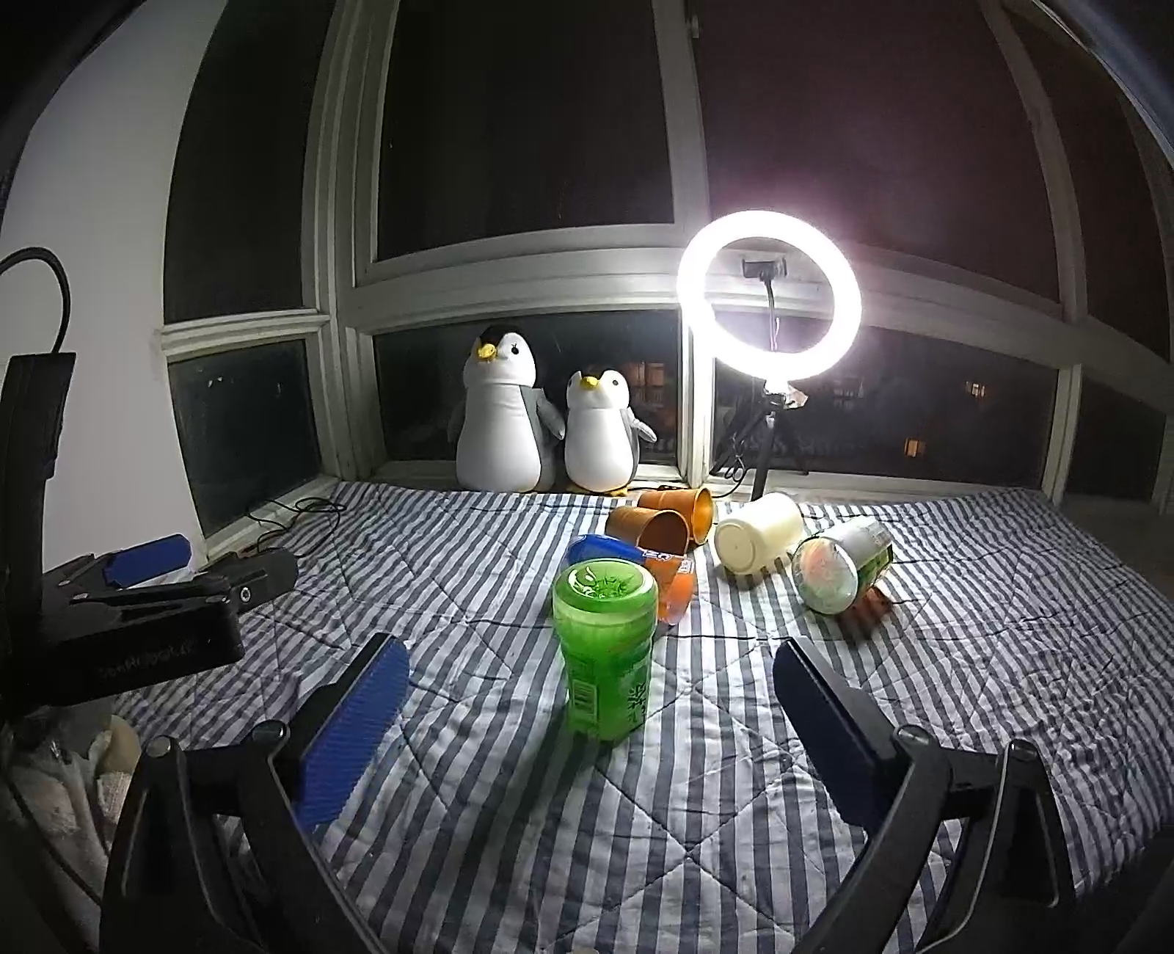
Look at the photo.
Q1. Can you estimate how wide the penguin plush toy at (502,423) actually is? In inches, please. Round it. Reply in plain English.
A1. About 7 inches across.

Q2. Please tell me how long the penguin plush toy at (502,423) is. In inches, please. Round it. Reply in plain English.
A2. 10 inches.

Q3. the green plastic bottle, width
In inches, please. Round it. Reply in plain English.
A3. I'd say 2 inches.

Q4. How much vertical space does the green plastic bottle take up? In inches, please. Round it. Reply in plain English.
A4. It's 5 inches tall.

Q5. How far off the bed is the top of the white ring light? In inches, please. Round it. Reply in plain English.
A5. It reaches 17 inches.

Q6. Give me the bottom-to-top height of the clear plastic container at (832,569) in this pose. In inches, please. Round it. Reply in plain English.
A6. It stands 3 inches high.

